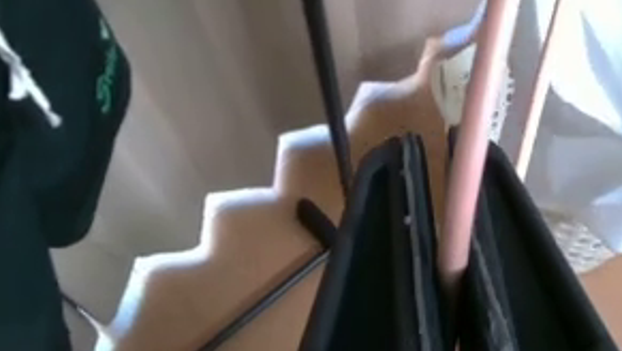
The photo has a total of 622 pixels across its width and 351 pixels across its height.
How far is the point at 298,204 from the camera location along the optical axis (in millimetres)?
1434

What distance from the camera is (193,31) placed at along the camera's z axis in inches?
40.37

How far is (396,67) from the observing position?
1.482 m

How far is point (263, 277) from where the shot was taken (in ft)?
4.528

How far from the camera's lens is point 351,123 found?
1.495 meters

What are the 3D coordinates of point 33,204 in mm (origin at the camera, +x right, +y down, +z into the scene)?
(-246, 26, 655)

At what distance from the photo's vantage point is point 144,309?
1.385 metres

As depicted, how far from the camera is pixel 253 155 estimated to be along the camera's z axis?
1.331 metres

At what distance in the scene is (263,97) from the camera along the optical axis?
1.243m

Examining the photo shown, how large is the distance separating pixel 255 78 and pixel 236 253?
394mm

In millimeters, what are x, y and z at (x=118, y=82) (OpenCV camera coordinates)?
(-212, -103, 809)

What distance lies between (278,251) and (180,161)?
11.16 inches

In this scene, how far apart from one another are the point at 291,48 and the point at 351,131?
328 mm

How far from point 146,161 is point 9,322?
547 mm

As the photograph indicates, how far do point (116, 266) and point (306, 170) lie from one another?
1.388 ft

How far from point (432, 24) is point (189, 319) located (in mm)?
767

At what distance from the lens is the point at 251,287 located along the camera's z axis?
53.96 inches

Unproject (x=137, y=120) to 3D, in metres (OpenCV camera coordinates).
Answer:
(-0.257, -0.082, 1.088)
